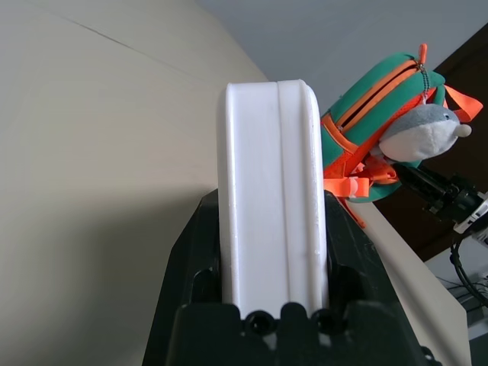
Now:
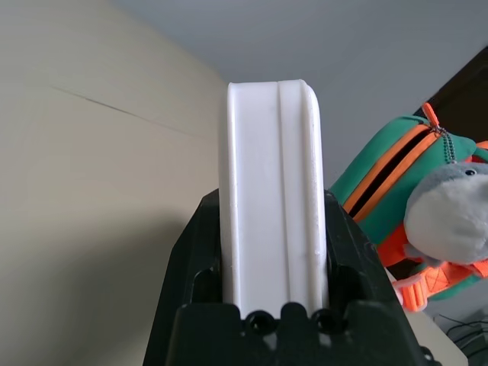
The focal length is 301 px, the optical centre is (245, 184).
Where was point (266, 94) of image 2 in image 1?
moved
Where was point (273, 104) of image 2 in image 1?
moved
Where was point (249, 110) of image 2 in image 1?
moved
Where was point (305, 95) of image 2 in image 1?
on the gripper
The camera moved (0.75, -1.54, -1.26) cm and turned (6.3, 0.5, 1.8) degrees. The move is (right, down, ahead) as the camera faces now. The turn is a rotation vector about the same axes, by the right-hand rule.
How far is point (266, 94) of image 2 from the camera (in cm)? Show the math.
Match in image 1: it moved, so can't triangulate
Estimated depth ≈ 8.6 cm
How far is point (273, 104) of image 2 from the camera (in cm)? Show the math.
Match in image 1: it moved, so can't triangulate
Estimated depth ≈ 8.5 cm
